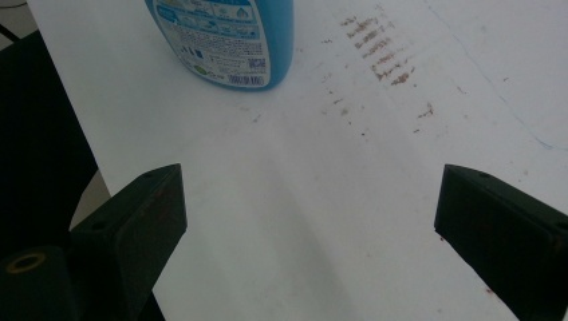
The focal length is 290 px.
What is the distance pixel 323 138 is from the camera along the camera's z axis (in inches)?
8.66

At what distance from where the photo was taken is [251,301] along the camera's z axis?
0.638 feet

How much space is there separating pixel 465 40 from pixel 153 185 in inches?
10.48

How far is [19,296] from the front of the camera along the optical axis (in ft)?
0.16

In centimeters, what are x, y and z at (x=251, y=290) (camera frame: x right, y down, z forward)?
(-2.2, 8.9, 19.6)

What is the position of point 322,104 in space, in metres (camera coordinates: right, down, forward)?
(0.030, -0.043, 0.226)

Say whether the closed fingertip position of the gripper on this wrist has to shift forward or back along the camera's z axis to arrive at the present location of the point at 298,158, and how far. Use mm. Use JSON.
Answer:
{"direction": "forward", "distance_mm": 104}

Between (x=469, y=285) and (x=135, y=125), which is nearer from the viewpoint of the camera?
(x=469, y=285)

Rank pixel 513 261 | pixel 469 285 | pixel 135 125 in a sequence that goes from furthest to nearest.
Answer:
1. pixel 135 125
2. pixel 469 285
3. pixel 513 261

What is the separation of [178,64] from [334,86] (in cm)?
12.6

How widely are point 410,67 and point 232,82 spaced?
14.2 centimetres

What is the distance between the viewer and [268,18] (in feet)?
0.52

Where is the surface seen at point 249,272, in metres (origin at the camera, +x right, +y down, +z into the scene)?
(-0.023, 0.077, 0.199)

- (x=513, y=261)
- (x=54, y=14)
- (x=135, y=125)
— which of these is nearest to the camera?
(x=513, y=261)

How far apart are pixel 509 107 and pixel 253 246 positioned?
0.22 m

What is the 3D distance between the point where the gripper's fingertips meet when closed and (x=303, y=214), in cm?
10.0

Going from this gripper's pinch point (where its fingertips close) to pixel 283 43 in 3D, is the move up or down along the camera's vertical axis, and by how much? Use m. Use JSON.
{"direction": "up", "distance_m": 0.080}

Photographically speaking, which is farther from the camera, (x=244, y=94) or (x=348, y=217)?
(x=244, y=94)

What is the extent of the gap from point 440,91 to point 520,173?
84 mm

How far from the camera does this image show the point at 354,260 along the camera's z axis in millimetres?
200

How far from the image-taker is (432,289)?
196 mm

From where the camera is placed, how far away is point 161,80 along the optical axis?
0.760 feet

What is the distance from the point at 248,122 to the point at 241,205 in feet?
0.21

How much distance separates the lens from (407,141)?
0.22m

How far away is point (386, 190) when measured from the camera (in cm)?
21.1

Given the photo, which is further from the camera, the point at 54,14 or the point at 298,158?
the point at 54,14

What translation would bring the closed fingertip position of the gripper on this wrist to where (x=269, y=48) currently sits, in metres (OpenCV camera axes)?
(-0.017, -0.075, 0.067)
